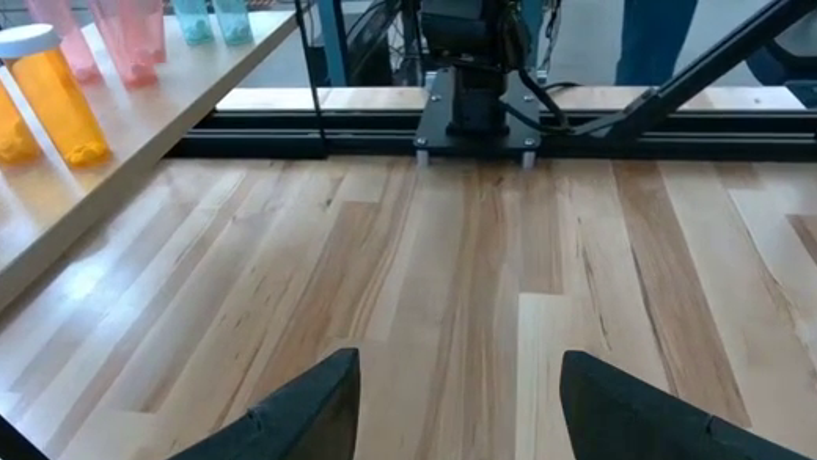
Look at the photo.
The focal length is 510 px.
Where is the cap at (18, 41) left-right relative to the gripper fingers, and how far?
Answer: For the cap at (18, 41): 188 millimetres to the left.
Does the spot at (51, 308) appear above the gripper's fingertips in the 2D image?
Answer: Yes.
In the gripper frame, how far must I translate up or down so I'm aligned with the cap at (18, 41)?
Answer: Offset is 81 millimetres up.
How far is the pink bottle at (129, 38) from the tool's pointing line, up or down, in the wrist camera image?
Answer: Move 95 millimetres up.
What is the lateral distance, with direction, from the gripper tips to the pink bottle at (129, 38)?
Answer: Probably 197 millimetres to the left.
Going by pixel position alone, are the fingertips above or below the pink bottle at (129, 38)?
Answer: In the 2D image, the fingertips are below the pink bottle at (129, 38).
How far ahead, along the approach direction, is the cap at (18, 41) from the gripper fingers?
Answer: About 146 millimetres along the axis.
